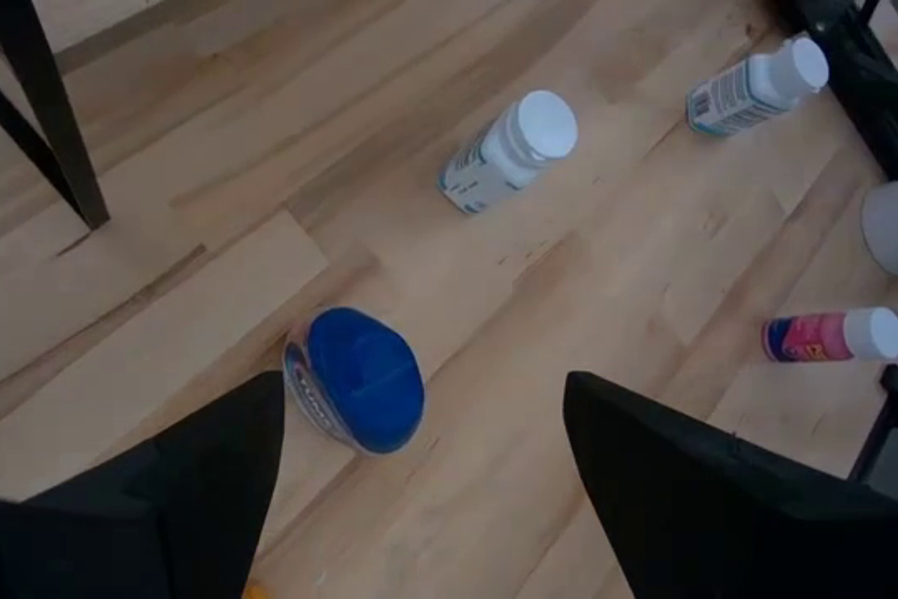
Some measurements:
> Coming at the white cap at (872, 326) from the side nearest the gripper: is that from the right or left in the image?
Left.
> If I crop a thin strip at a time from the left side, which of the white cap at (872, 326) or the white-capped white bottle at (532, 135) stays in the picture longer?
The white cap.
